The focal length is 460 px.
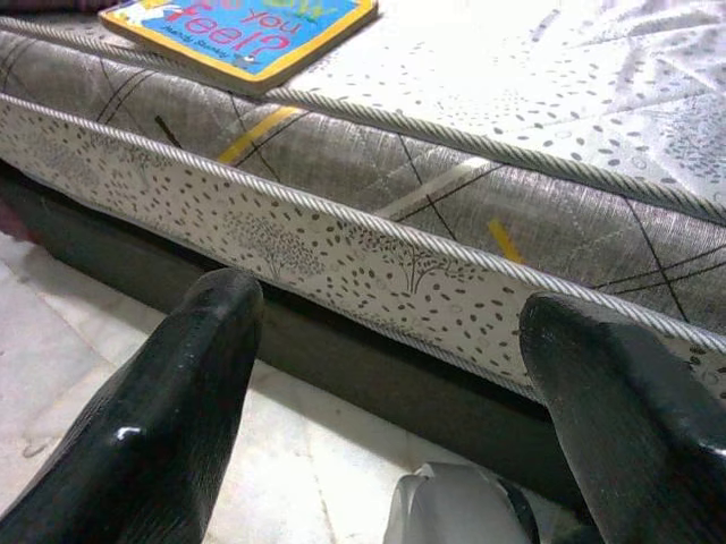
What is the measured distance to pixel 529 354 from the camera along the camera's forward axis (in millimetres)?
99

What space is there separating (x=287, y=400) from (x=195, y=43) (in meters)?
0.435

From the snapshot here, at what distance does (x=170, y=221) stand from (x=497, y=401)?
1.242 ft

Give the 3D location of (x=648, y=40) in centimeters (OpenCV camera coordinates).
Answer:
(24.6, -20.1, 39.6)

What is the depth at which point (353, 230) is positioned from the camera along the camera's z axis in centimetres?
35.7

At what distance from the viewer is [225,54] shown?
366mm

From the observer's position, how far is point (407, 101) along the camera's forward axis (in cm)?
33.7

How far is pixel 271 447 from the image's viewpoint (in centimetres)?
58.3

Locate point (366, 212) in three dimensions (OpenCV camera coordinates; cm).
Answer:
(0.2, -4.4, 34.1)

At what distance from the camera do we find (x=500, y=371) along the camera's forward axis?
1.311 ft

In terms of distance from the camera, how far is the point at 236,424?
8.6cm

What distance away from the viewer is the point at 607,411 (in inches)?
2.67

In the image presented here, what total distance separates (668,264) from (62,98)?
51.8cm

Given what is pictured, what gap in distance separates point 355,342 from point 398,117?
0.789 ft

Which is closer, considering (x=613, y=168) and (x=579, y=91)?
(x=613, y=168)

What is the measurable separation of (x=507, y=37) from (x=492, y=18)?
1.72 inches

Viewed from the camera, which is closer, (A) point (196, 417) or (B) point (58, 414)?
(A) point (196, 417)

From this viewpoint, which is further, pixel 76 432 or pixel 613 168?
pixel 613 168

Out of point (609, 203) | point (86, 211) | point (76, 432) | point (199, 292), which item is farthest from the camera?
point (86, 211)

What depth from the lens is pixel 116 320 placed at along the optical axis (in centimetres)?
71.1

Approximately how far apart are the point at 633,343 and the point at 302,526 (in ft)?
1.804

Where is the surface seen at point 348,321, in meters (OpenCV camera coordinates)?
(-0.015, 0.050, 0.470)

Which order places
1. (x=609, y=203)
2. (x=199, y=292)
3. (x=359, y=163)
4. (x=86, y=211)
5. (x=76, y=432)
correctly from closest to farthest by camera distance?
1. (x=76, y=432)
2. (x=199, y=292)
3. (x=609, y=203)
4. (x=359, y=163)
5. (x=86, y=211)
